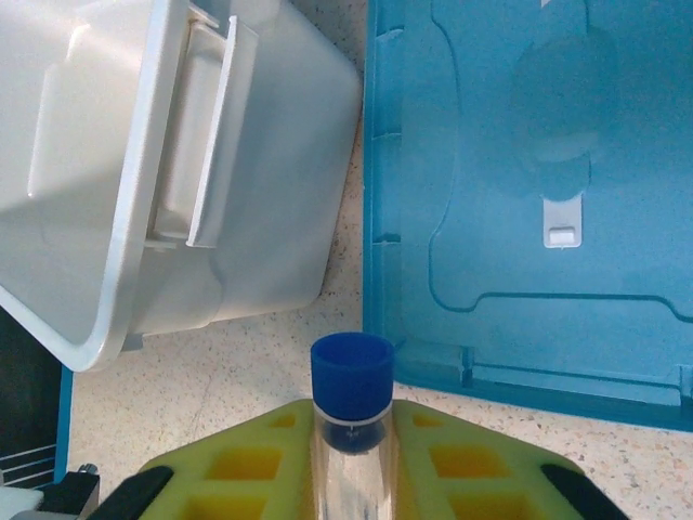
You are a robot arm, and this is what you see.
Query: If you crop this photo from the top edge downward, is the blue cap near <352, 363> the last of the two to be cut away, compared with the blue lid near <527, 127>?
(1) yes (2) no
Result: (1) yes
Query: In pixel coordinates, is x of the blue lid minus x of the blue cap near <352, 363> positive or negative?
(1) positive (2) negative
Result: (1) positive
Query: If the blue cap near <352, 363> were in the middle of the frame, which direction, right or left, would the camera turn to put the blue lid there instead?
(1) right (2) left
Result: (1) right
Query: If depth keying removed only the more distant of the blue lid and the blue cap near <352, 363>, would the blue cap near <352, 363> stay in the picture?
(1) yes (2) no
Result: (1) yes
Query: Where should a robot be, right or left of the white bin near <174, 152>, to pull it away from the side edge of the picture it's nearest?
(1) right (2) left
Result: (1) right
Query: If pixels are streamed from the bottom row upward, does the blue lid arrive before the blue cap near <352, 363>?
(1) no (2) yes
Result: (1) no
